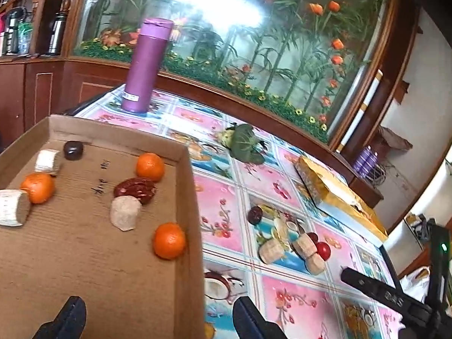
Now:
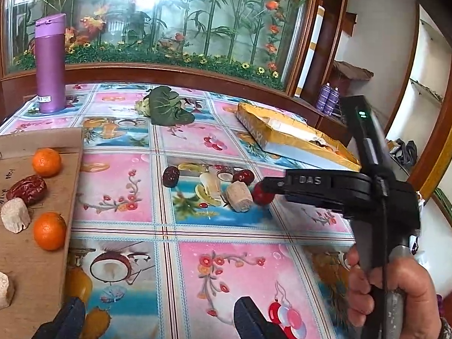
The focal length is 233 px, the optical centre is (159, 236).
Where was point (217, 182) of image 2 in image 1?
[285, 229]
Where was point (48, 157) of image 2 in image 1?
[157, 164]
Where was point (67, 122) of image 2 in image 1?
[153, 129]
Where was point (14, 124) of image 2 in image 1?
[96, 111]
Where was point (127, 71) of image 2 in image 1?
[190, 88]
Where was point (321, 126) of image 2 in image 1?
[354, 186]
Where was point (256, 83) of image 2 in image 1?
[304, 132]
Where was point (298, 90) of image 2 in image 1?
[341, 146]
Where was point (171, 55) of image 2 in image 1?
[234, 84]
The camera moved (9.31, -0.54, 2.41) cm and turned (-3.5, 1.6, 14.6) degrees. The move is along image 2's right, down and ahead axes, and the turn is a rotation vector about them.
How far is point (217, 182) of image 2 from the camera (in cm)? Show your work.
In image 1: (285, 229)
Lens distortion: too large to triangulate
Depth ≈ 28.4 cm
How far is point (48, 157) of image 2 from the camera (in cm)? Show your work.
In image 1: (157, 164)
Lens distortion: too large to triangulate
Depth ≈ 23.2 cm
